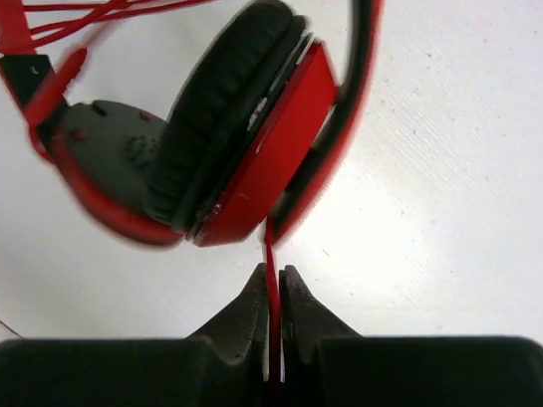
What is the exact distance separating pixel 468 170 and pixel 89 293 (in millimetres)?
399

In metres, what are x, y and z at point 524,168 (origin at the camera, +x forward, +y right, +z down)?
(0.391, 0.258, -0.036)

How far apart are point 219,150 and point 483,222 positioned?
367mm

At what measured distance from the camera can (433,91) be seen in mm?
377

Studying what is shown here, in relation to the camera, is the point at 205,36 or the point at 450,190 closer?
the point at 205,36

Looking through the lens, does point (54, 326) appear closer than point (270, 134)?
No

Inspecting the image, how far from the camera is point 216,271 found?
39.2cm

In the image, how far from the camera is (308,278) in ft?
1.305

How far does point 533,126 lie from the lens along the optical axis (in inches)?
15.18

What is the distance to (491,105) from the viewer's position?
1.250 ft

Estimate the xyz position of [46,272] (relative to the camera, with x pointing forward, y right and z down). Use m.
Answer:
(0.385, -0.221, 0.067)

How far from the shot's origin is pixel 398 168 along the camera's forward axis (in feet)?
1.267

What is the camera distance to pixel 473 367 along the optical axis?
0.104 feet

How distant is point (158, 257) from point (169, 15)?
227 millimetres

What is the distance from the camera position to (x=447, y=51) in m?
0.372

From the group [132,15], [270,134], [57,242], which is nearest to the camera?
[270,134]

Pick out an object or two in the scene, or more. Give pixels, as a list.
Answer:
- red earcup (275, 146)
- cable (271, 256)

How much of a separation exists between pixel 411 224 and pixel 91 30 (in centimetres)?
35.6
